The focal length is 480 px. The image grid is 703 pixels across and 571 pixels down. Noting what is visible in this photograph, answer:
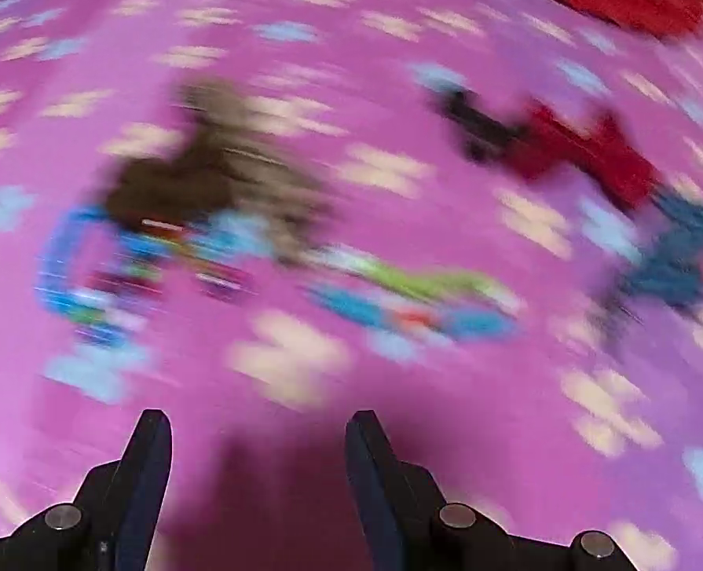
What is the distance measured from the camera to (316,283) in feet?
0.727

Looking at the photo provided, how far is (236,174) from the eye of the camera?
223 millimetres

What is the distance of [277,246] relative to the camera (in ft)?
0.730

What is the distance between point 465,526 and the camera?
0.073 meters

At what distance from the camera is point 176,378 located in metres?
0.191

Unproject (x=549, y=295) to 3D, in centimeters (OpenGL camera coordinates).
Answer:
(10.1, -0.4, -23.1)

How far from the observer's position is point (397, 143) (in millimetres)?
280

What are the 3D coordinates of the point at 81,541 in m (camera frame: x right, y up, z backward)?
(-0.042, -0.042, -0.062)

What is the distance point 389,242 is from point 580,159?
0.482ft

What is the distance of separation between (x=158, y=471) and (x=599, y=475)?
0.183m

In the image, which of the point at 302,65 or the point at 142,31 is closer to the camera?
the point at 302,65

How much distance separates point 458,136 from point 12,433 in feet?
0.962

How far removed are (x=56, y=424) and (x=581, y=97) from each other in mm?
411

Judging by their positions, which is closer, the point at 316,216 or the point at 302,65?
the point at 316,216

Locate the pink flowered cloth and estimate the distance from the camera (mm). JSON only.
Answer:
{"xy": [324, 12], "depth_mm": 374}

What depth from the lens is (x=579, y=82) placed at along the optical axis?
1.152ft

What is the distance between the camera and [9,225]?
226 mm

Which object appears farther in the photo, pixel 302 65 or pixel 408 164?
pixel 302 65
